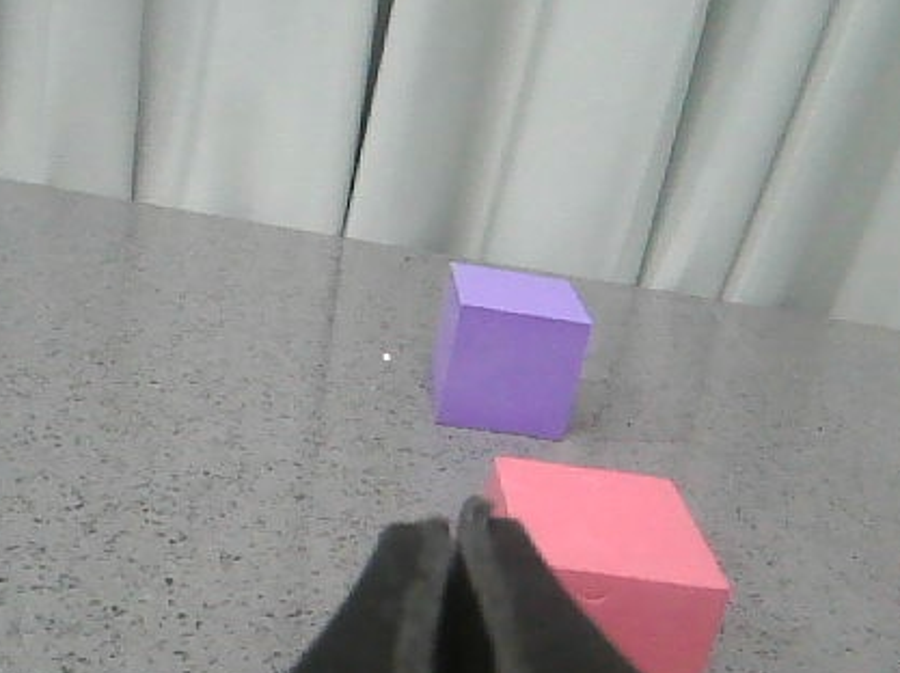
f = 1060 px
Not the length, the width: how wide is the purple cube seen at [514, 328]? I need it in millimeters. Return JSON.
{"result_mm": 66}
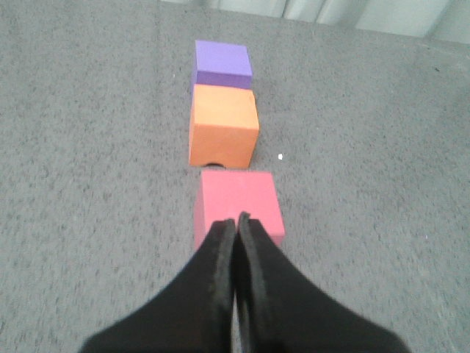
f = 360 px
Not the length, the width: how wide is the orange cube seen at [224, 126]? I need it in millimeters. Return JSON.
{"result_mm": 64}
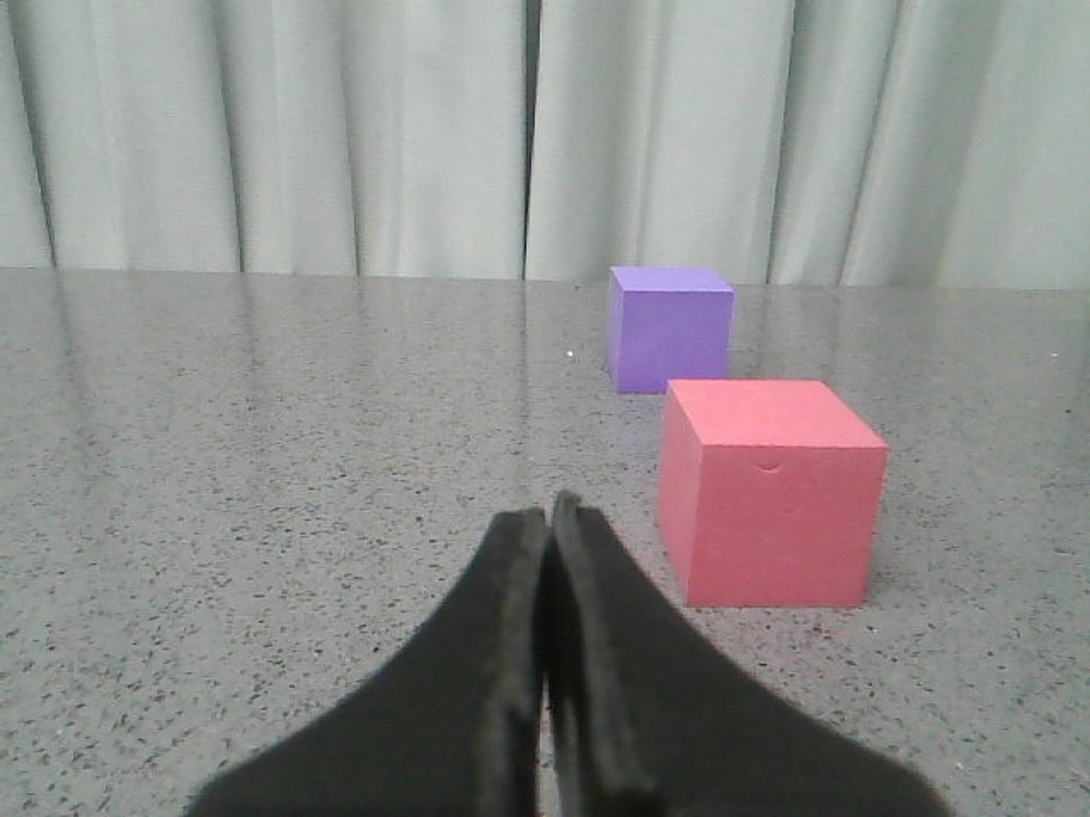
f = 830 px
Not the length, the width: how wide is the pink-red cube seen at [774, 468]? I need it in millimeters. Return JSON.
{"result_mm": 80}
